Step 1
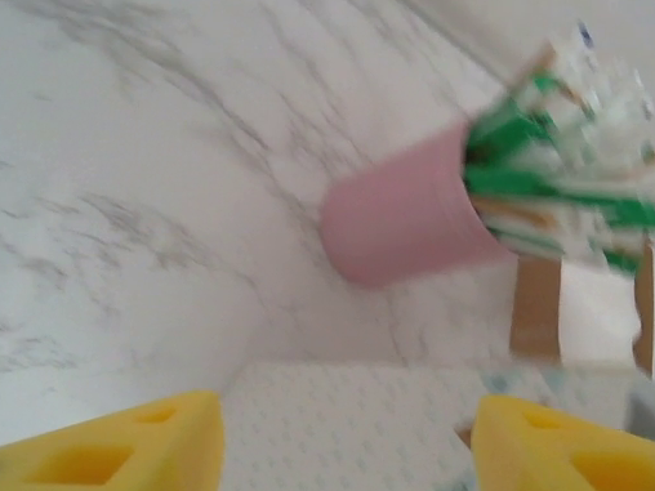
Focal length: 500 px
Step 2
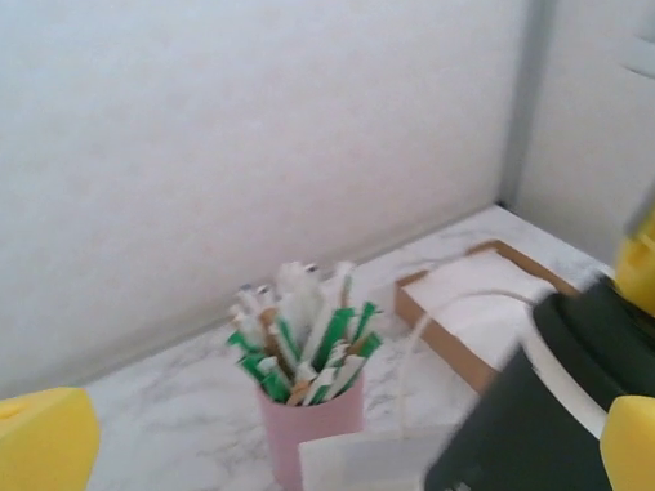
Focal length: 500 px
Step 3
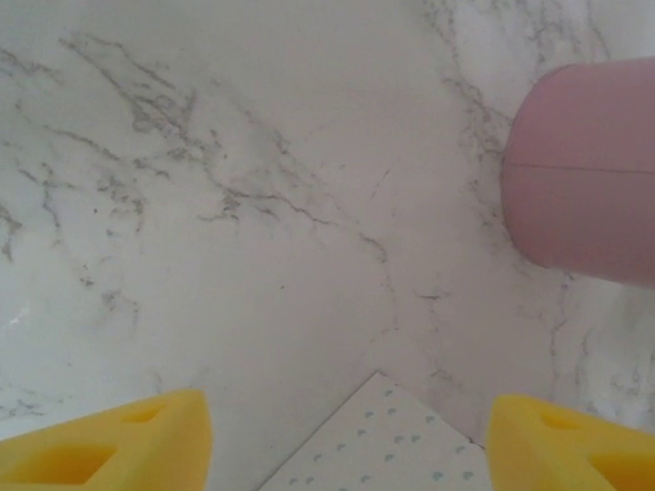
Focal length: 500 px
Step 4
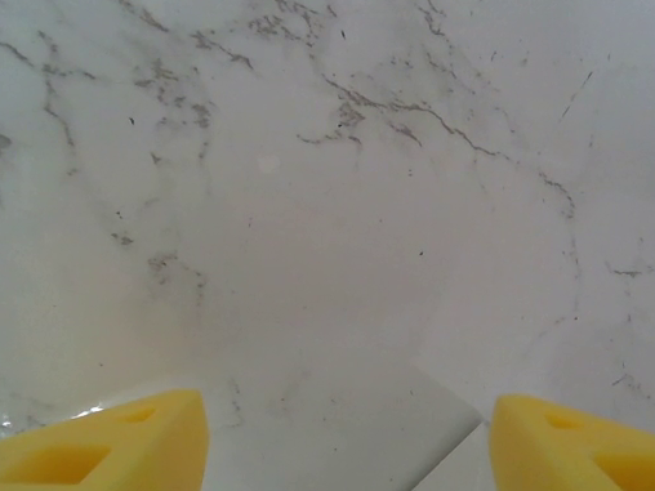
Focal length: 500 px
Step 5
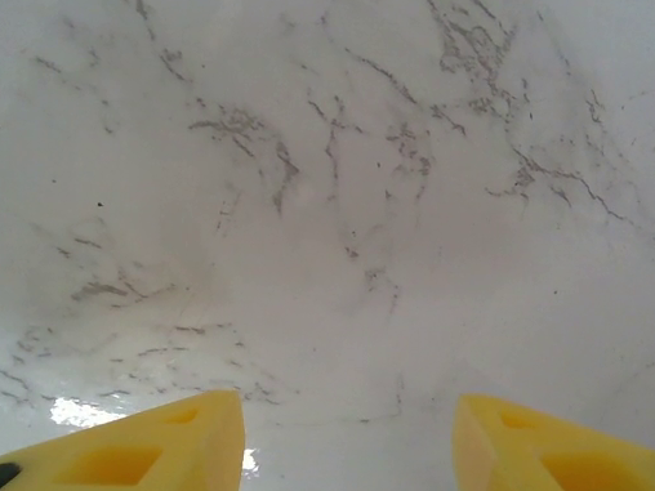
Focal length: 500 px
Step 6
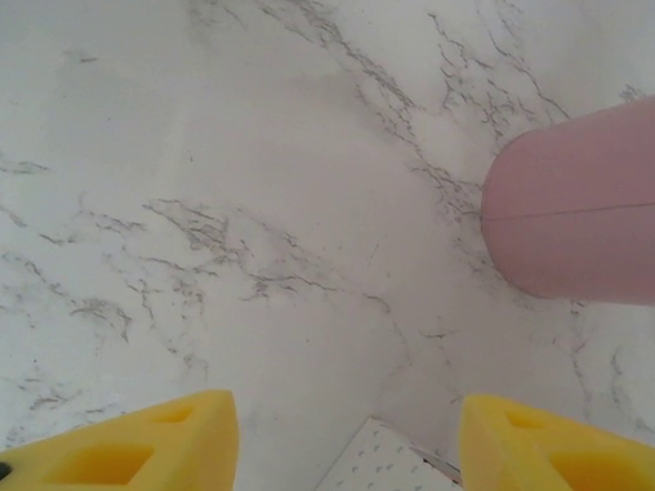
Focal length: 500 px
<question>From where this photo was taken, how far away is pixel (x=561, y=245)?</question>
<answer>0.245 metres.</answer>
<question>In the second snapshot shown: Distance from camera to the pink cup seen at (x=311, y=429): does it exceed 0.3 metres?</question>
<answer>Yes.</answer>
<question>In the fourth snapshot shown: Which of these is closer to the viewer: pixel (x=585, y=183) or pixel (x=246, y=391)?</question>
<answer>Pixel (x=246, y=391).</answer>
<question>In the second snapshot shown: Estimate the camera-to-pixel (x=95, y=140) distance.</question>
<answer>0.561 metres.</answer>
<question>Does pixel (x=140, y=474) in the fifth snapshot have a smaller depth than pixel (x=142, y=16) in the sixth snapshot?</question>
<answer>Yes.</answer>
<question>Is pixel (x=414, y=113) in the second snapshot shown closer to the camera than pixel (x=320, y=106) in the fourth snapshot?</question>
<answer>No.</answer>
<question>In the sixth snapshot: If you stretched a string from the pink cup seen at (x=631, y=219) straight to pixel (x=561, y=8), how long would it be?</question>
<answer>0.181 metres.</answer>
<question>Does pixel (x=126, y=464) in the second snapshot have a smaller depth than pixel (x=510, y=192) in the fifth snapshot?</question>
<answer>No.</answer>
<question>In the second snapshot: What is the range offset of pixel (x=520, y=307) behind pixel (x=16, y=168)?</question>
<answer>0.166 metres.</answer>
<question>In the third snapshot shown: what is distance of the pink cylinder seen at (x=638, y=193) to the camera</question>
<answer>0.188 metres.</answer>
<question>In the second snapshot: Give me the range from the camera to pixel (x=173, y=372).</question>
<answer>0.685 metres.</answer>
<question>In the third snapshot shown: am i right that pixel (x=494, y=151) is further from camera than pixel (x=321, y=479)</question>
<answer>Yes.</answer>
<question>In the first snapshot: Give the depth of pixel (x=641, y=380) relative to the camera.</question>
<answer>0.152 metres.</answer>
